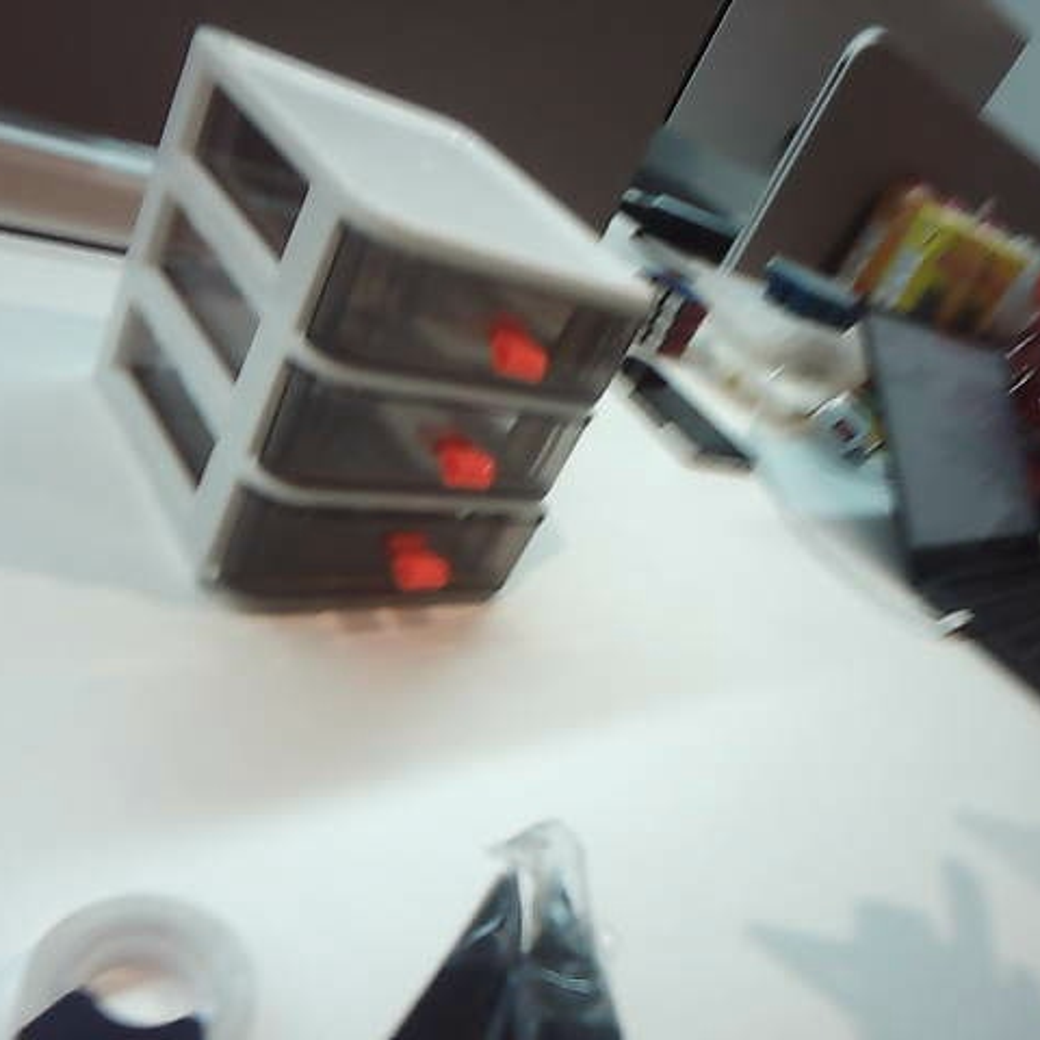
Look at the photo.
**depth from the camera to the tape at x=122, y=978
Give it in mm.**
It's roughly 233 mm from the lens.

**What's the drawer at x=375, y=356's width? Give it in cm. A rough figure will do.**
Around 4 cm across.

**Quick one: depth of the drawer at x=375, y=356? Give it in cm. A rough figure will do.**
Depth: 33 cm.

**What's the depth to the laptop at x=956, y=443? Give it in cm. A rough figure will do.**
The laptop at x=956, y=443 sits about 80 cm away.

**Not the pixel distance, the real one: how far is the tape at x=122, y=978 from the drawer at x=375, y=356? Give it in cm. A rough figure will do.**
My estimate is 19 cm.

